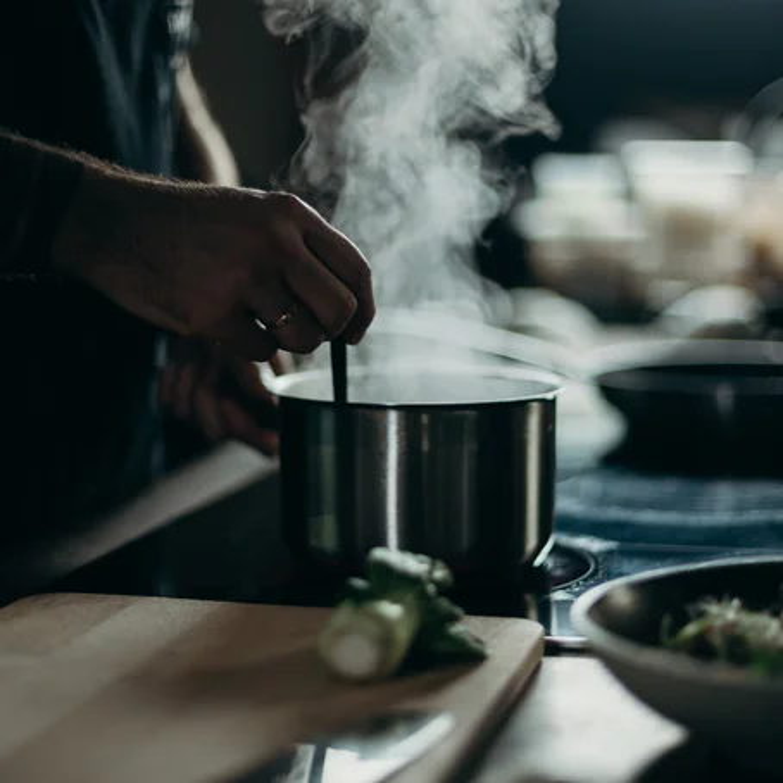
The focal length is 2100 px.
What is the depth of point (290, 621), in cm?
115.6
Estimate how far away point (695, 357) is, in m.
1.713
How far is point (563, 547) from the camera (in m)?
1.343
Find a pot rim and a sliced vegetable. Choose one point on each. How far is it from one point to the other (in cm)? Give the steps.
Pot rim: at (449, 369), depth ~ 137.7 cm
Sliced vegetable: at (395, 620), depth ~ 105.4 cm
Gap in the image plane ~ 13.4 cm
Depth gap = 137.7 - 105.4 = 32.3 cm
Total distance = sqrt(gap in the image plane**2 + depth gap**2) = sqrt(13.4**2 + 32.3**2) = 35.0 cm
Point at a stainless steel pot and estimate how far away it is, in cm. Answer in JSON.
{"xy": [421, 468], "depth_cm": 119.5}
